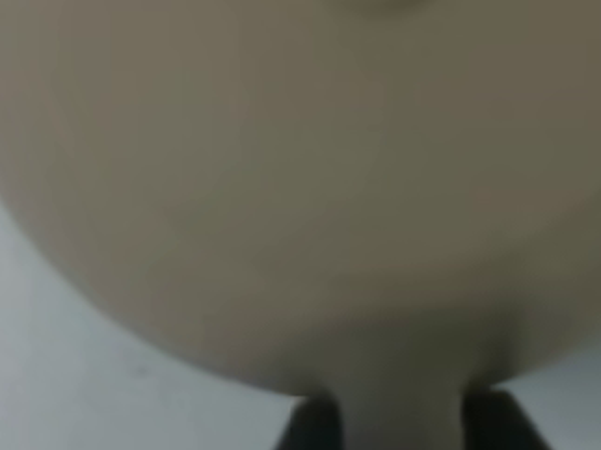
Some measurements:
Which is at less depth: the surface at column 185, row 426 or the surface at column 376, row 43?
The surface at column 376, row 43
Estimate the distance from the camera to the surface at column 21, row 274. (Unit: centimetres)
Around 16.6 cm
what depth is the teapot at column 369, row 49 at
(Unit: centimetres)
Around 14.5 cm
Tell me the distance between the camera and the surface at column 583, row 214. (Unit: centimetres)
Around 14.7 cm
